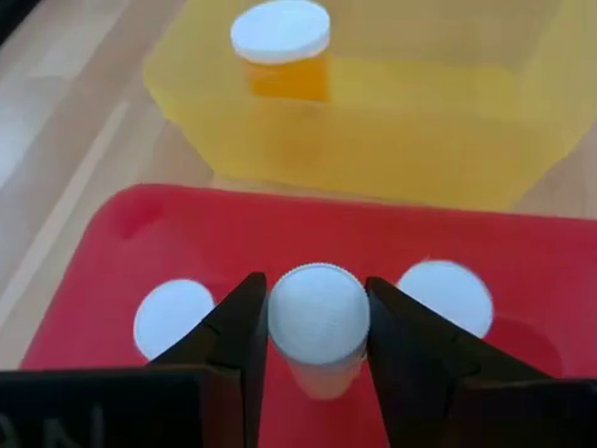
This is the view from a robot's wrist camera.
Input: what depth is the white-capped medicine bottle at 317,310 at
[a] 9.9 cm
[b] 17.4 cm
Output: a
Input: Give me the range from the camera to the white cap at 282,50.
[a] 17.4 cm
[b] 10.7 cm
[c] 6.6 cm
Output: a
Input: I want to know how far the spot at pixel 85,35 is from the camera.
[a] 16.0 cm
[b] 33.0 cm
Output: b
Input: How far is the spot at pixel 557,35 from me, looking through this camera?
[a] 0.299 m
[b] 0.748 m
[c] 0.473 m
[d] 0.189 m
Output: d
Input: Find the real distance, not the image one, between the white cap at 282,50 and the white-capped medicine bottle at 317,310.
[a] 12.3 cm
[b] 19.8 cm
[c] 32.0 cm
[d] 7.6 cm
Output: a
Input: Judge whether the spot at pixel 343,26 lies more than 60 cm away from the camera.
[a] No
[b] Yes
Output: a
